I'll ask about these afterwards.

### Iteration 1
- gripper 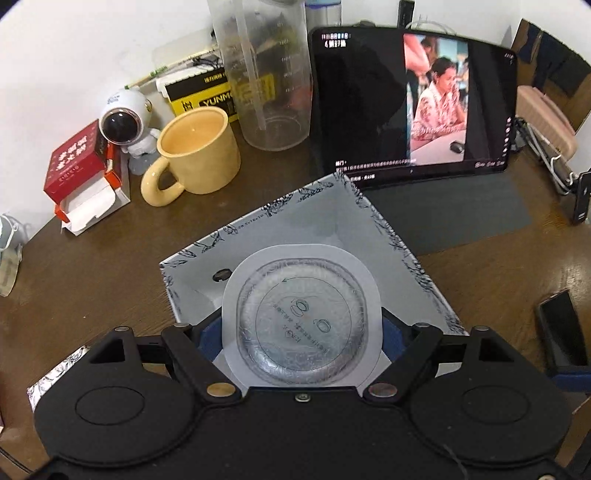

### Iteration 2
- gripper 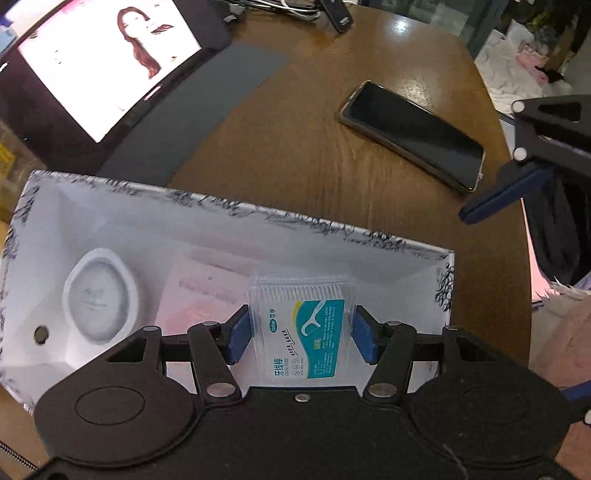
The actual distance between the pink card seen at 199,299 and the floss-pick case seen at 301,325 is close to 82mm.
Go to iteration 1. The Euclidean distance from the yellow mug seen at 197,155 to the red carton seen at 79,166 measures 178mm.
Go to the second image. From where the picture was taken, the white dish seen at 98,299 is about 164mm away.
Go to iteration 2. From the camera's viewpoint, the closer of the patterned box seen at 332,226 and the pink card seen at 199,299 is the patterned box.
